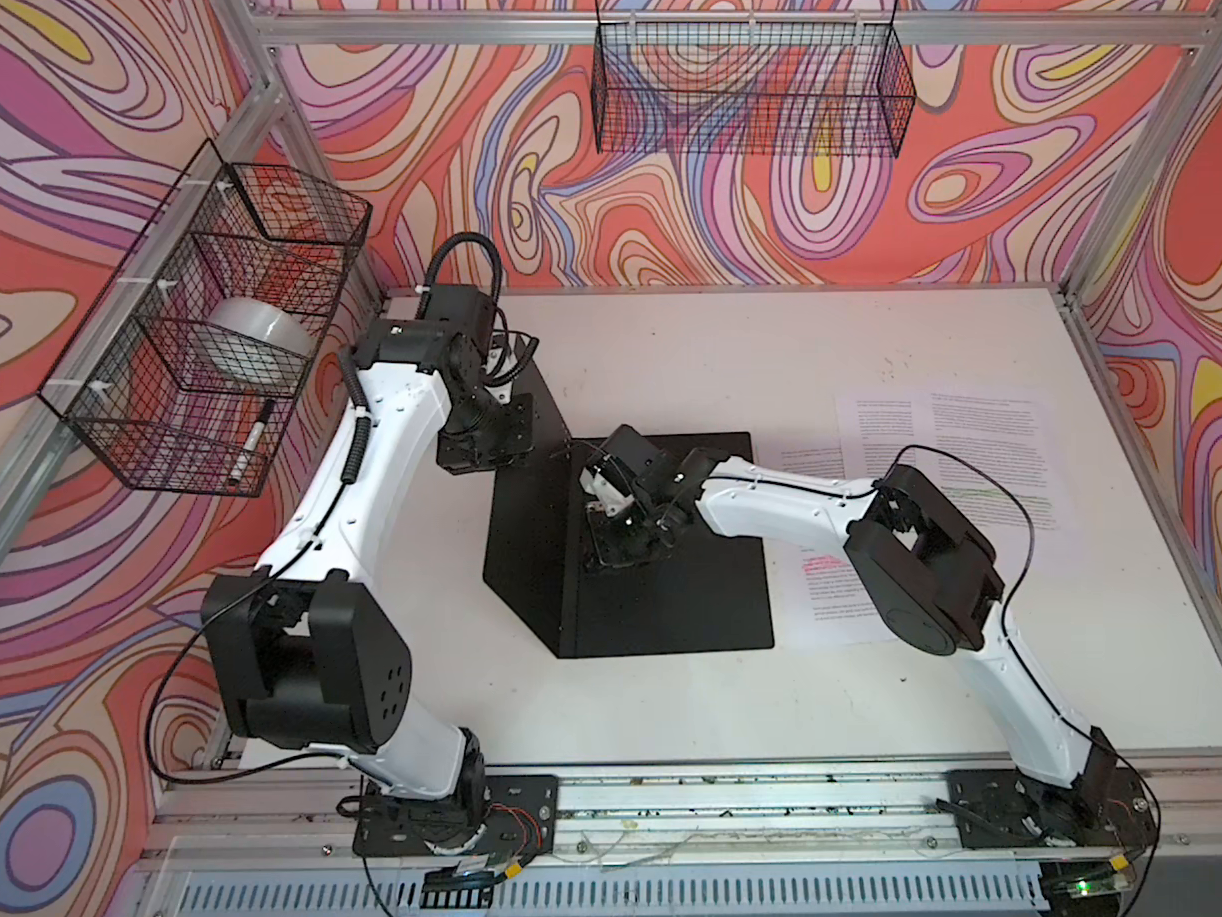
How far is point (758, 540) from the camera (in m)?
0.692
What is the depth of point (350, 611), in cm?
42.1
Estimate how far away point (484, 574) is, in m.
0.672
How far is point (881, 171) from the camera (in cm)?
112.4
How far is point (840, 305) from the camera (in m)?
1.232
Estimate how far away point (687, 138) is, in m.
1.079
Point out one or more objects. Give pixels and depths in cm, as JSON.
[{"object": "white tape roll", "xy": [264, 321], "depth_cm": 75.2}]
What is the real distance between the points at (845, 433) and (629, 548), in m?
0.384
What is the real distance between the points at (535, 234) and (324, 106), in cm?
34.3
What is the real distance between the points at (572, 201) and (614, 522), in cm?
54.1
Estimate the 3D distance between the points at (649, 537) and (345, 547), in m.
0.393
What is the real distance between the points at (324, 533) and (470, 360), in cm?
19.9
